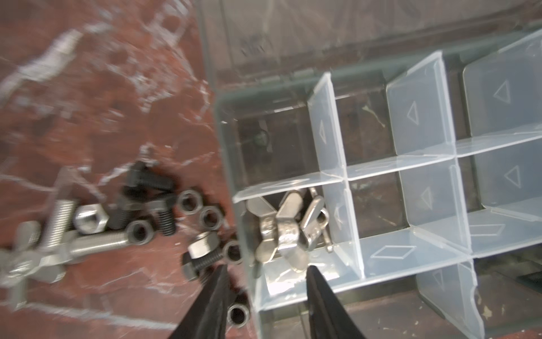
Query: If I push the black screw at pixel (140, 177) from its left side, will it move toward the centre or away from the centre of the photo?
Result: toward the centre
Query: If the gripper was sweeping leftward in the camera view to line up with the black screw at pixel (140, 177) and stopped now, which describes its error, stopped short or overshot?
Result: stopped short
